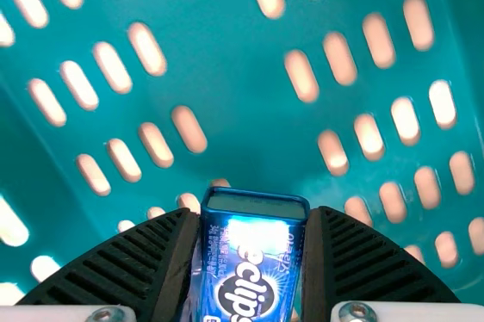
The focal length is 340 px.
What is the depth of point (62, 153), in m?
0.156
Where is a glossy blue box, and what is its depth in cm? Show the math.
Location: (251, 231)
Endpoints: (201, 275), (295, 287)
Size in pixels = sqrt((295 - 201)**2 + (287 - 275)**2) = 95 px
Actual size ~ 3.5 cm
Distance from the camera = focal length * actual size / size in pixels = 340 * 3.5 / 95 = 12.5 cm
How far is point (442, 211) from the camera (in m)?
0.169
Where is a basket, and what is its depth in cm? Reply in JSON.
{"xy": [391, 104], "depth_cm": 15.2}
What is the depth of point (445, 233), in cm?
17.4
